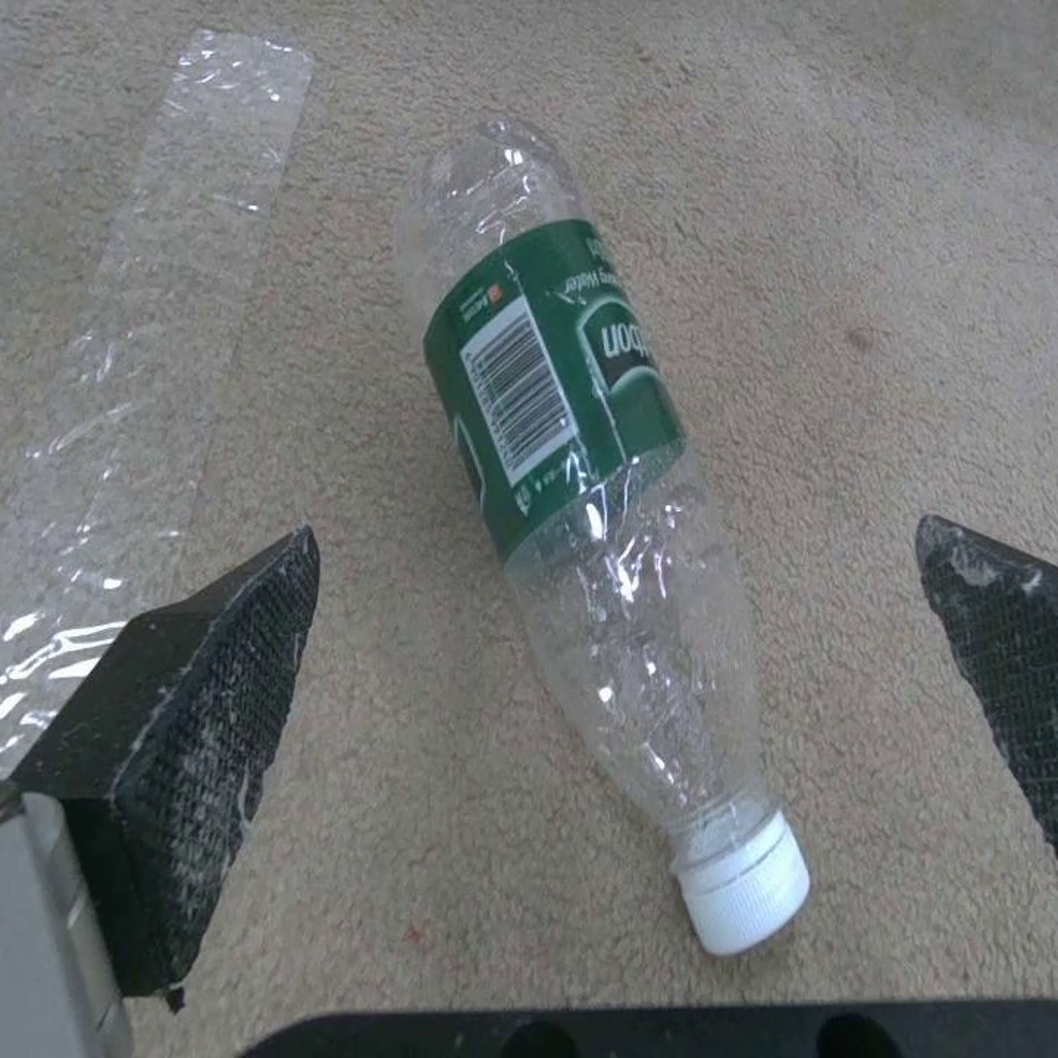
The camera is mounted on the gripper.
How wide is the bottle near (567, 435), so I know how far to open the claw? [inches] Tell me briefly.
For the bottle near (567, 435), the width is 2.2 in.
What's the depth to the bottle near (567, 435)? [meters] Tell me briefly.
Relative to the camera, the bottle near (567, 435) sits at a depth of 0.181 m.
